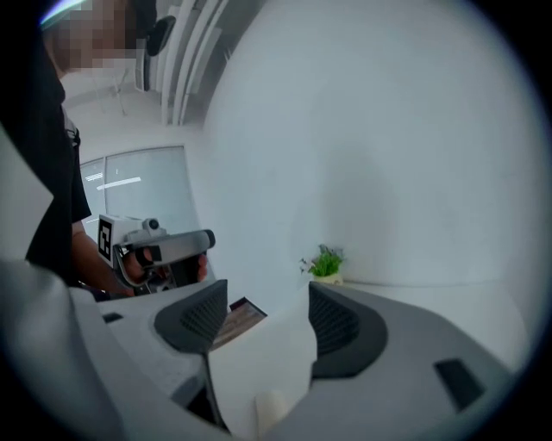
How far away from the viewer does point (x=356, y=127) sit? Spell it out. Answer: Thirty-five centimetres
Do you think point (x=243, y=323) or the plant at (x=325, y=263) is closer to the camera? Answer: The plant at (x=325, y=263)
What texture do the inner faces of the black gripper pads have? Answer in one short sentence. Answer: The inner faces of the black pads are ridged.
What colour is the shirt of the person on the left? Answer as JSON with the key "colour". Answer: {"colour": "black"}
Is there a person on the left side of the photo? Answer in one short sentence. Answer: Yes, a person is standing on the left side.
